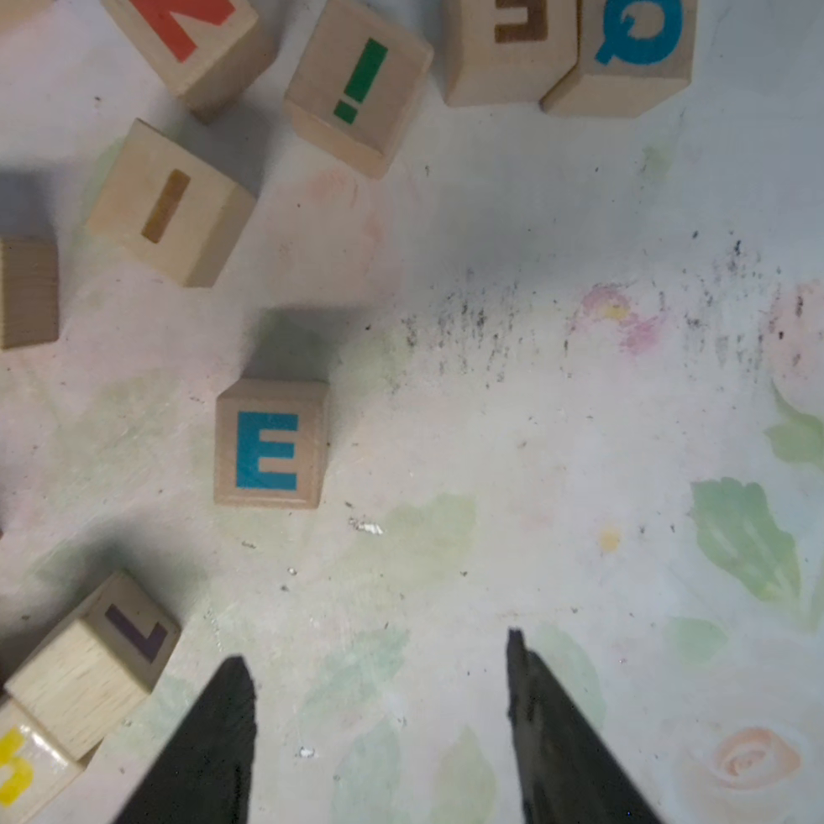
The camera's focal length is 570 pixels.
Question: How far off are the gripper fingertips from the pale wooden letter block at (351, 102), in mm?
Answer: 120

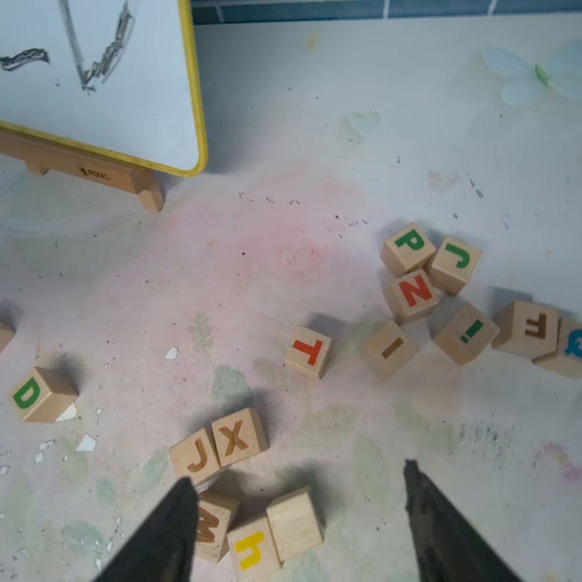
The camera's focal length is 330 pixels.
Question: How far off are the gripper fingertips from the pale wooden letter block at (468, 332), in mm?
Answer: 191

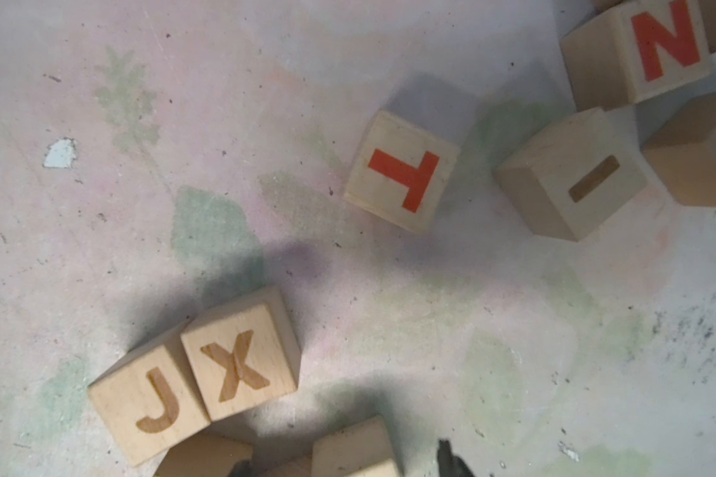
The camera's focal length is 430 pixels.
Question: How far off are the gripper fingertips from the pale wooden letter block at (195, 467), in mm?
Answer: 82

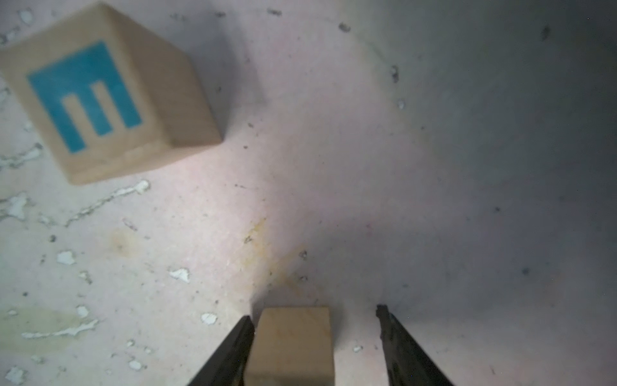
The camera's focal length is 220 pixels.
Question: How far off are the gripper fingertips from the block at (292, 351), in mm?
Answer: 21

